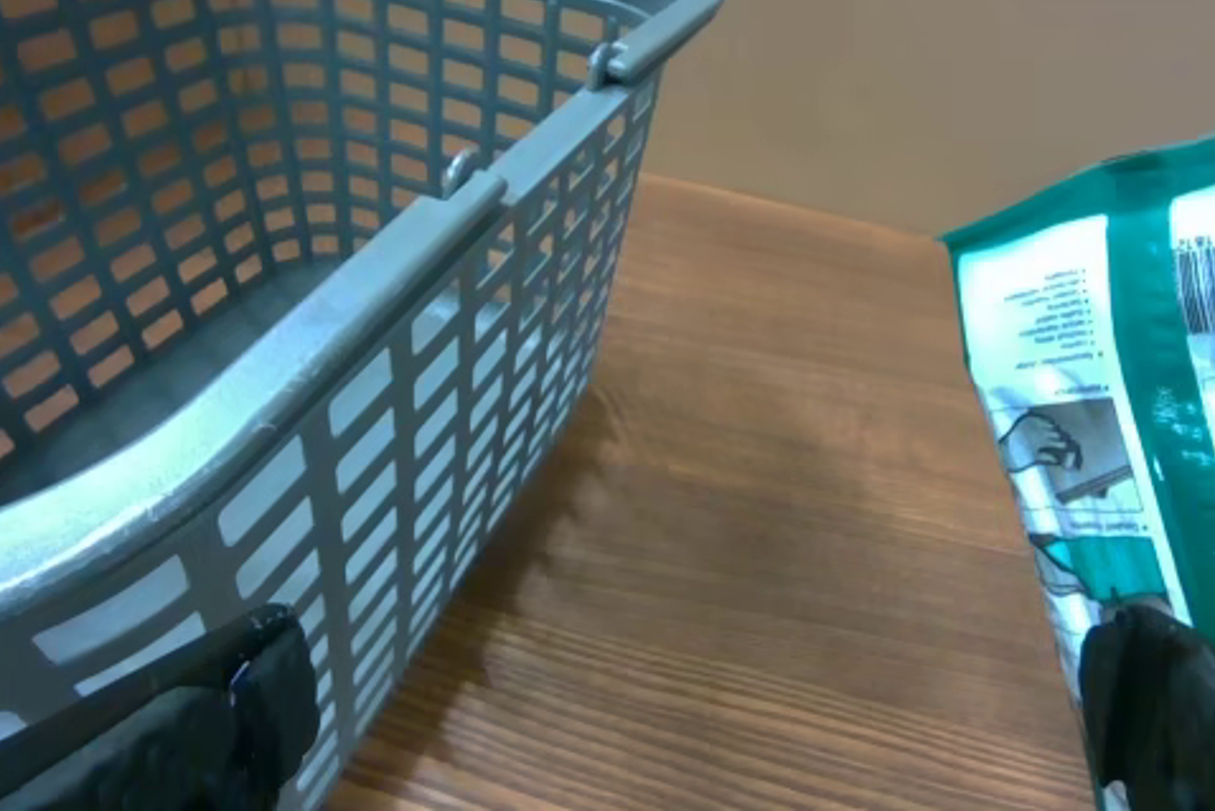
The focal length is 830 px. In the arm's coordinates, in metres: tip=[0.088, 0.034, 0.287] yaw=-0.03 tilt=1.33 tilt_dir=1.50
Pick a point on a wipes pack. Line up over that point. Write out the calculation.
Wipes pack: at (1180, 286)
Spot straight below the gripper: below the picture
Error right in the picture ~ 0.147 m
Error up in the picture ~ 0.150 m
Picture right, in the arm's axes = (cos(yaw), sin(yaw)) = (cos(-0.03), sin(-0.03)) = (1.000, -0.030)
Picture up, in the arm's axes = (-sin(yaw), cos(yaw)) = (0.030, 1.000)
Move = error right * picture right + error up * picture up = 0.147 * (1.000, -0.030) + 0.150 * (0.030, 1.000) = (0.151, 0.146) m
Goal = tip + move = (0.088, 0.034) + (0.151, 0.146) = (0.239, 0.180) m
Length of the move = sqrt(0.151**2 + 0.146**2) = 0.210 m
Already lined up (within 0.02 m)? 0.210 >= 0.02, so no
